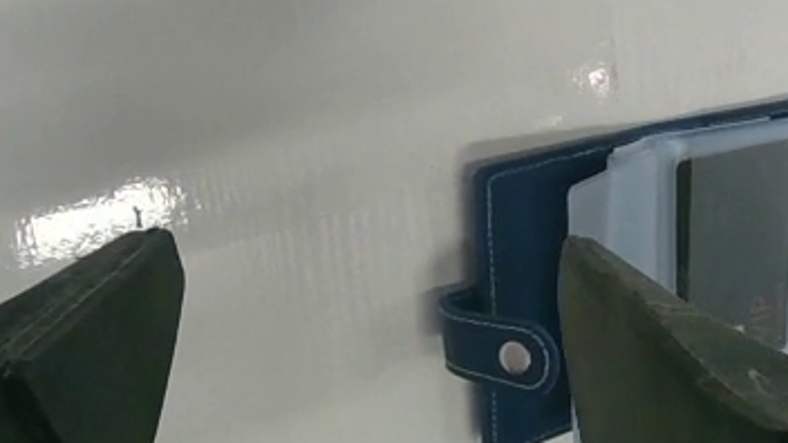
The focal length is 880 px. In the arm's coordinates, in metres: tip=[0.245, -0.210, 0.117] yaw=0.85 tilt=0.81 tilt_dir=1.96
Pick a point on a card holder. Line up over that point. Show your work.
Card holder: at (500, 321)
Spot straight below the gripper: (219, 144)
Gap right in the image ≈ 0.072 m
Gap up in the image ≈ -0.052 m
Image right, in the arm's axes = (cos(yaw), sin(yaw)) = (cos(0.85), sin(0.85)) = (0.660, 0.751)
Image up, in the arm's axes = (-sin(yaw), cos(yaw)) = (-0.751, 0.660)
Move = gap right * image right + gap up * image up = 0.072 * (0.660, 0.751) + (-0.052) * (-0.751, 0.660) = (0.087, 0.020) m
New position = tip + move = (0.245, -0.210) + (0.087, 0.020) = (0.332, -0.190) m
Length of the move = sqrt(0.087^2 + 0.020^2) = 0.089 m
Lined up already (within 0.02 m)? 0.089 >= 0.02, so no
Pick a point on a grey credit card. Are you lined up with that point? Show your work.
Grey credit card: at (737, 193)
Spot straight below the gripper: (219, 144)
Gap right in the image ≈ 0.186 m
Gap up in the image ≈ -0.030 m
Image right, in the arm's axes = (cos(yaw), sin(yaw)) = (cos(0.85), sin(0.85)) = (0.660, 0.751)
Image up, in the arm's axes = (-sin(yaw), cos(yaw)) = (-0.751, 0.660)
Move = gap right * image right + gap up * image up = 0.186 * (0.660, 0.751) + (-0.030) * (-0.751, 0.660) = (0.145, 0.120) m
New position = tip + move = (0.245, -0.210) + (0.145, 0.120) = (0.390, -0.090) m
Length of the move = sqrt(0.145^2 + 0.120^2) = 0.188 m
Lined up (within 0.02 m)? 0.188 >= 0.02, so no
